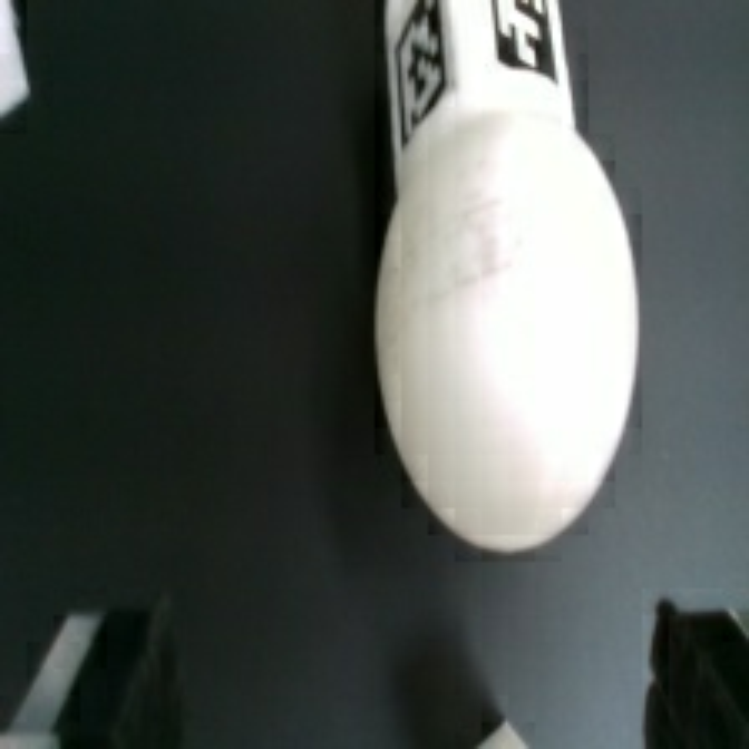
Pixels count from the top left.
Q: With the bulb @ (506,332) as the goal, is the required motion of the slanted white strip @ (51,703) to the left or to the right in the image?
[A] left
[B] right
A: B
Q: Is the bulb narrower than a width of 3.5cm?
[A] Yes
[B] No
A: B
Q: Does moving the slanted white strip to where the bulb is mean moving it farther from the camera or closer to the camera?
[A] farther
[B] closer
A: A
Q: Determine whether the slanted white strip is down or up from the bulb in the image.
[A] down
[B] up
A: A
